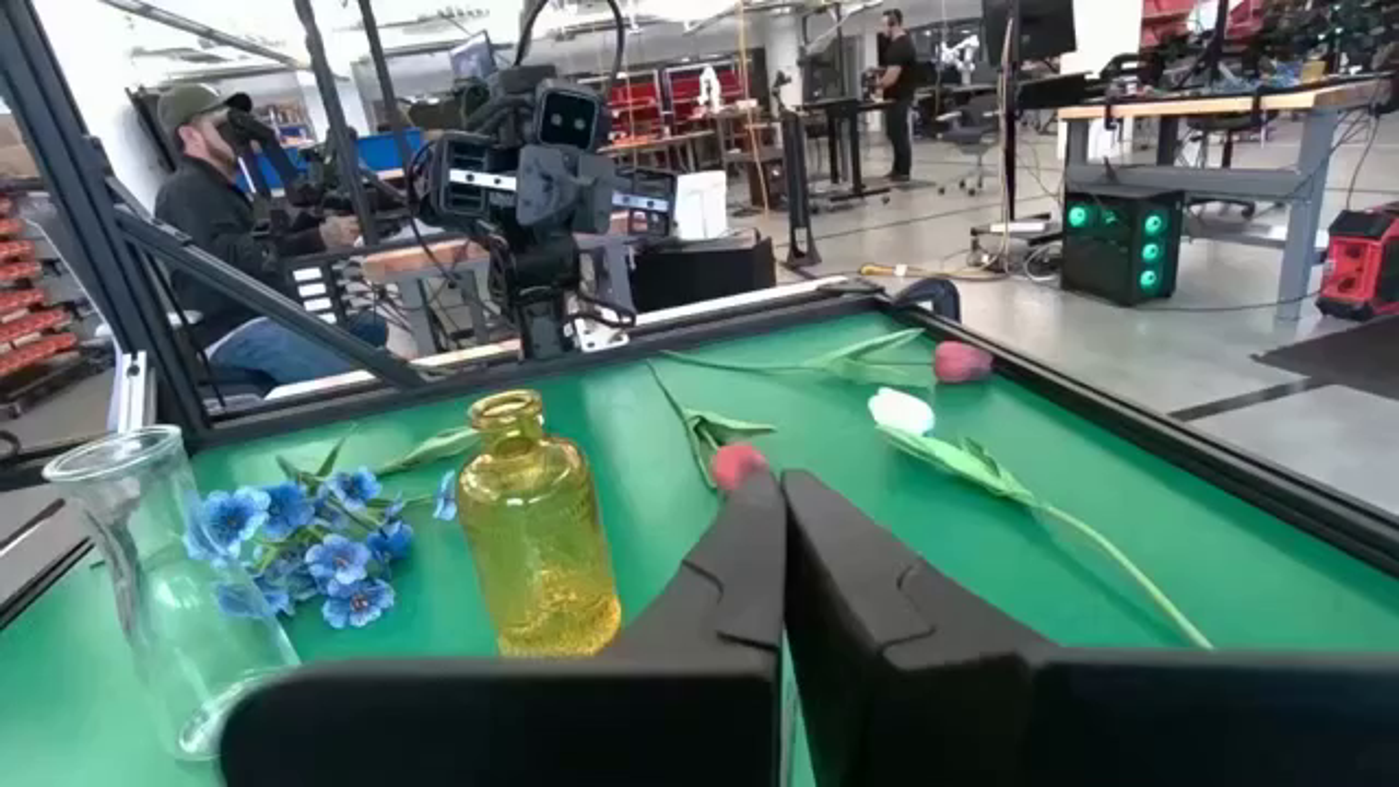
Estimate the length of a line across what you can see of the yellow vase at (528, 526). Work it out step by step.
Actual size ~ 4.7 cm
Opposite edges: (469, 540), (597, 512)
Size in the image = sqrt((597 - 469)**2 + (540 - 512)**2) = 131 px
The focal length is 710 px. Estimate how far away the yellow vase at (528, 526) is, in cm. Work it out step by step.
Distance from the camera = focal length * actual size / size in the image = 710 * 4.7 / 131 = 25.5 cm
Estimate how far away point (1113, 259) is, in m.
3.209
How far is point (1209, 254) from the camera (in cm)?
357.3
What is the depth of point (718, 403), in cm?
59.6
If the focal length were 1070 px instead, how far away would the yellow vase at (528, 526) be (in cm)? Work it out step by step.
Distance from the camera = focal length * actual size / size in the image = 1070 * 4.7 / 131 = 38.4 cm
